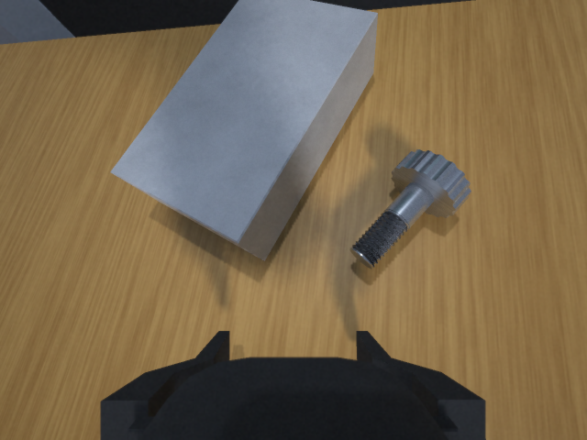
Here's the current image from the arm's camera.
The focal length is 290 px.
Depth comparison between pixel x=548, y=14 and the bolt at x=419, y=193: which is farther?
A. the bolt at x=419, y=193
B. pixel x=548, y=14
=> B
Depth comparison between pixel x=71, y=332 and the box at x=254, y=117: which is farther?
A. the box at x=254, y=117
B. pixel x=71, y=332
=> B
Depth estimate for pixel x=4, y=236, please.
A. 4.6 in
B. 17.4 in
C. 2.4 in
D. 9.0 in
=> D
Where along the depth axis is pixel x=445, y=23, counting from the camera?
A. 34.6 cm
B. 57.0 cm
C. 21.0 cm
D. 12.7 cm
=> C
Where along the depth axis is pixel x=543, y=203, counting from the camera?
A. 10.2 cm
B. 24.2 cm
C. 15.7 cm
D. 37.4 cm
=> C
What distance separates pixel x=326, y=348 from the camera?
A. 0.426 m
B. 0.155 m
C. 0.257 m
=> B
